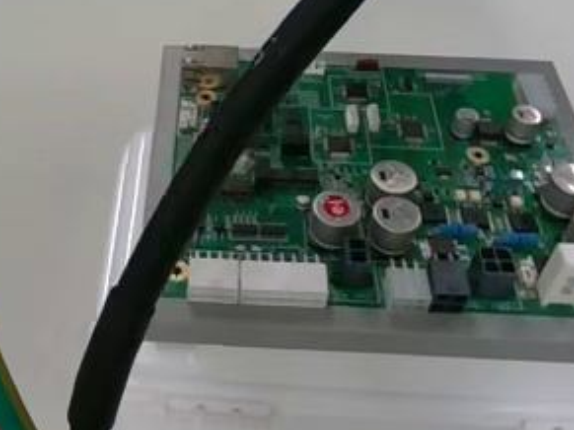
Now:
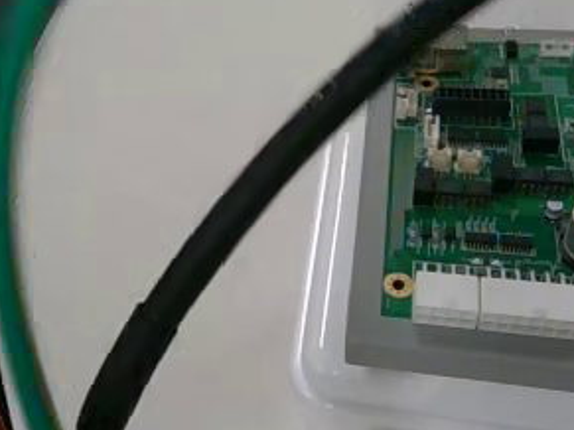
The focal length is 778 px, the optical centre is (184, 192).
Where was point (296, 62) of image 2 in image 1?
[105, 73]
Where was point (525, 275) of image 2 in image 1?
[276, 257]
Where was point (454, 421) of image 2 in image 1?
[229, 383]
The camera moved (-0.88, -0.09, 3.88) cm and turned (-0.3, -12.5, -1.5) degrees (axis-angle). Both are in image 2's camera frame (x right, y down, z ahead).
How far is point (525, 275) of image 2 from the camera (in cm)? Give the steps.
In image 1: (276, 257)
Lens distortion: small
With the camera's turn undone = (276, 257) rotated by (0.3, 12.5, 1.5) degrees = (454, 261)
Parallax in x = 454 − 525 = -71 px
Pixels from centre = 454 − 184 = 270 px
Depth = (focal length × move right − pixels from centre × move ahead) ÷ parallax = (778 × (-0.88) − 270 × 3.88) ÷ (-71) = (-684.64 − 1047.6) ÷ (-71) = -1732.24 ÷ (-71) = 24.4 cm
